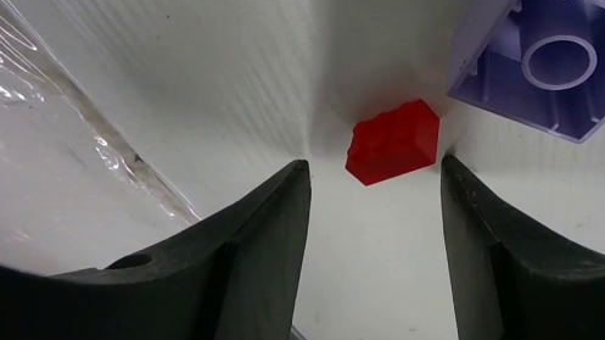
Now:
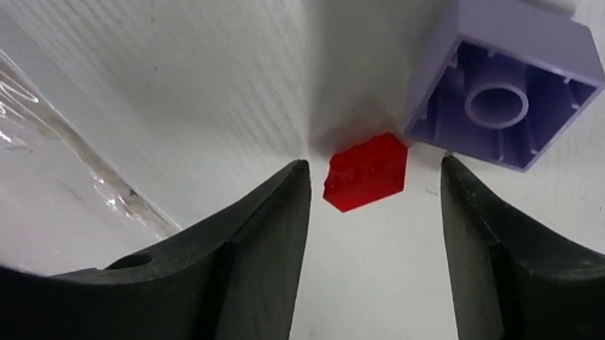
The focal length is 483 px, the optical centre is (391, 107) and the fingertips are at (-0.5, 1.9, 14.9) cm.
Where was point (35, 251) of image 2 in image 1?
[33, 218]
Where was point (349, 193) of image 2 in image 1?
[374, 164]
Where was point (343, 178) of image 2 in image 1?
[368, 148]
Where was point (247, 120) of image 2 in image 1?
[265, 78]
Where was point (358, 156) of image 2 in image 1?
[385, 124]
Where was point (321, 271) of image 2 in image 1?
[332, 253]
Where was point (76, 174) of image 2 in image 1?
[77, 135]
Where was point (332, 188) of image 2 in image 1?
[355, 158]
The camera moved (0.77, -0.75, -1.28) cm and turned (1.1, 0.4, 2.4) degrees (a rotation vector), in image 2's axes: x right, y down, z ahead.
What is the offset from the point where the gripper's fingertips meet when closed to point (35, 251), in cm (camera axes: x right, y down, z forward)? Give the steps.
Match in image 1: (33, 218)
Lens distortion: small
Without the rotation = (33, 218) rotated by (-1.1, -0.4, -2.4) degrees = (31, 244)
Disparity in y = 244 - 251 = -7 px, too small to triangulate
Depth: about 22.7 cm
Right of the camera: about -17.0 cm
Down from the camera: about 6.9 cm
Offset = (right, down, depth) - fingertips = (-17.0, 6.9, 22.7) - (-0.5, 1.9, 14.9) = (-16.5, 5.0, 7.8) cm
Would the fingertips close on that exact spot? no
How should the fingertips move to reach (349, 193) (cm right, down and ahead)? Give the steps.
Match in image 1: (374, 164)
Lens distortion: small
Without the rotation = (374, 164) rotated by (-1.1, -0.4, -2.4) degrees = (373, 174)
Disparity in x = 373 - 349 = 24 px
Pixels from centre = 373 - 391 = -18 px
Depth = (focal length * move right - pixels from centre * move ahead) / disparity = (483 * 0.77 - (-18) * (-1.28)) / 24 = (371.91 - 23.04) / 24 = 348.87 / 24 = 14.5 cm
Right of the camera = (x - centre x) * depth / focal length = (349 - 391) * 14.5 / 483 = -1.3 cm
Down from the camera = (y - centre y) * depth / focal length = (193 - 107) * 14.5 / 483 = 2.6 cm
Offset = (right, down, depth) - fingertips = (-1.3, 2.6, 14.5) - (-0.5, 1.9, 14.9) = (-0.8, 0.7, -0.4) cm
Would the fingertips close on that exact spot? yes
